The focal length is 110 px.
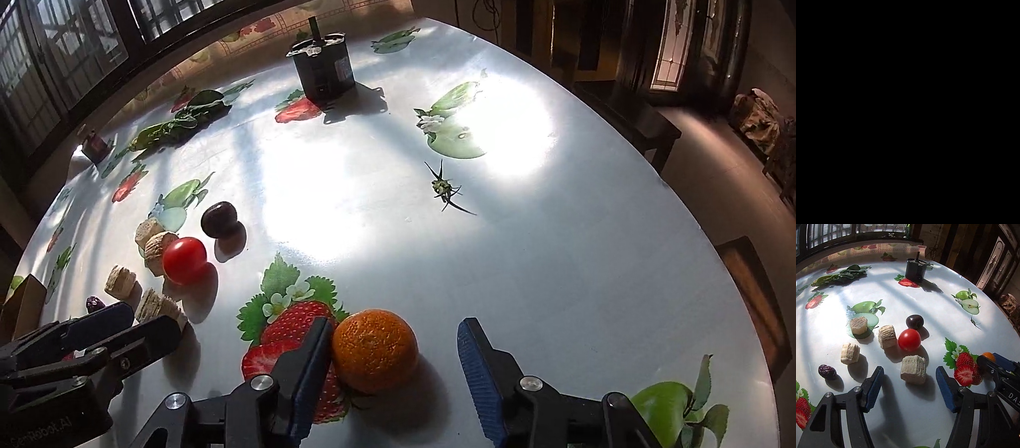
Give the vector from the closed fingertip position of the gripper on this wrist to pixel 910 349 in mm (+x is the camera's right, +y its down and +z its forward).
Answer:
(1, -23, 0)

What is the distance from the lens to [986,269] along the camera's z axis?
1535mm

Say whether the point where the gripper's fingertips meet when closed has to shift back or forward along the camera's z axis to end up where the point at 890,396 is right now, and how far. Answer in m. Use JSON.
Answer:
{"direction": "back", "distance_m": 0.023}

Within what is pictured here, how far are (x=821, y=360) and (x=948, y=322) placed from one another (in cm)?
22.6

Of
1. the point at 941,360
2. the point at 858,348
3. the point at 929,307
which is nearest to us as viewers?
the point at 858,348

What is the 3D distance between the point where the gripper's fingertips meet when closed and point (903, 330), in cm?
6.0

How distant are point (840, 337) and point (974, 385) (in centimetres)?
21.3

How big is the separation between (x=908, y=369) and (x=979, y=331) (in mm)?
184

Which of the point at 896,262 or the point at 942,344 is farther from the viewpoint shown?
the point at 896,262

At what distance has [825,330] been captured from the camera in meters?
0.14

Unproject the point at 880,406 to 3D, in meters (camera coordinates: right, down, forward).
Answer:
(-0.032, 0.079, 0.096)

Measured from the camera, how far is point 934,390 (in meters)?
0.12

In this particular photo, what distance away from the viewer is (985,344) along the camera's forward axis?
0.572ft

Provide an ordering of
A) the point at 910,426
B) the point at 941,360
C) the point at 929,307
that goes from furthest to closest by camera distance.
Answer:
the point at 929,307, the point at 941,360, the point at 910,426

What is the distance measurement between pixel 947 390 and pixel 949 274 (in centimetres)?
37.4

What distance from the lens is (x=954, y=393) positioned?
0.223 ft

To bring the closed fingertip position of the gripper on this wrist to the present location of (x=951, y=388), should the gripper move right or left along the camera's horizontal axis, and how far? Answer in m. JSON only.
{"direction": "right", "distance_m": 0.033}

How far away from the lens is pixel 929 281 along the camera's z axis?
0.29 meters

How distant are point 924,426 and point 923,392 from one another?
1.74 inches

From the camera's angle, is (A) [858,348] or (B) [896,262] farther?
(B) [896,262]

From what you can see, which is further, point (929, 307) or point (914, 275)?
point (914, 275)

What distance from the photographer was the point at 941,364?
13.8 cm

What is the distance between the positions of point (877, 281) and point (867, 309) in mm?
121

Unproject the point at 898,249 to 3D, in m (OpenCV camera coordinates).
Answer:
(-0.048, -0.423, 0.386)

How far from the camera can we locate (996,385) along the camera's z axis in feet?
0.27

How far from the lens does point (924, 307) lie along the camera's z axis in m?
0.20

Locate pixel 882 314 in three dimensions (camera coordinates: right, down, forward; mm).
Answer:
(-44, -37, 177)
